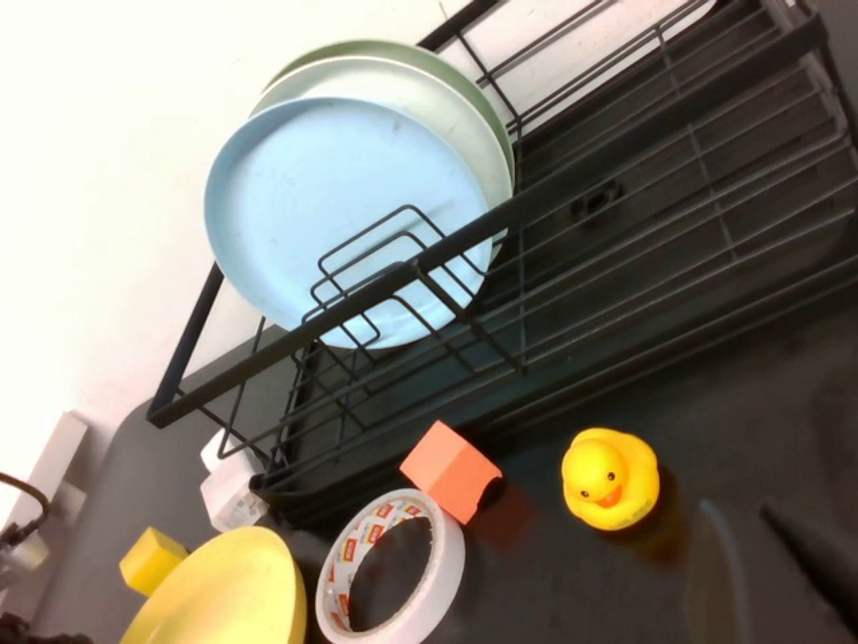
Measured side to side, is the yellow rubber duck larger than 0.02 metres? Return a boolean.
True
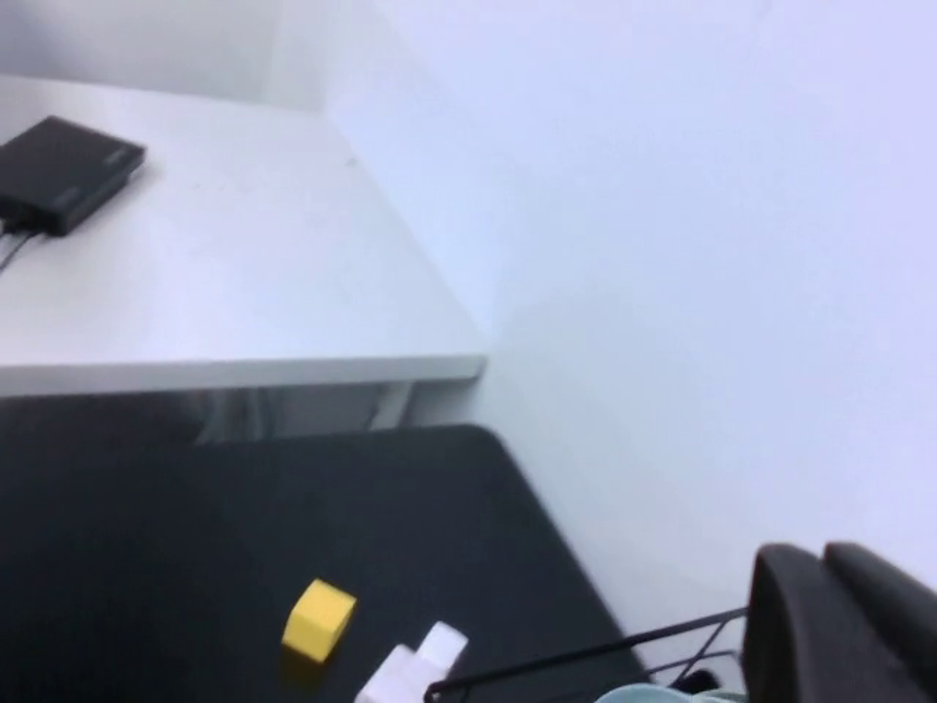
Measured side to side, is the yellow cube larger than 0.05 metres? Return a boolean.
False
